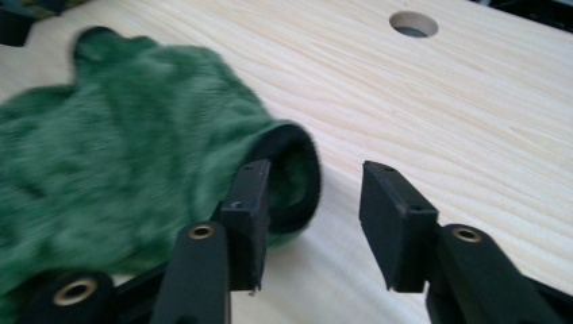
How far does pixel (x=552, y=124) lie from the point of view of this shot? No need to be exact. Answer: Approximately 223 millimeters.
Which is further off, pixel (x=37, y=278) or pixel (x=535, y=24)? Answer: Farther: pixel (x=535, y=24)
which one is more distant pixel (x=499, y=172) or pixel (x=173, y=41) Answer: Pixel (x=173, y=41) is deeper.
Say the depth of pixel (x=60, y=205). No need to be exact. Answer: The camera is 161 millimeters from pixel (x=60, y=205).
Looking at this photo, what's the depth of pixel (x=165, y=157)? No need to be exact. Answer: Around 170 millimeters.
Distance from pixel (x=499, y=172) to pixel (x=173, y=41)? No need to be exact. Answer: It comes to 291 millimeters.
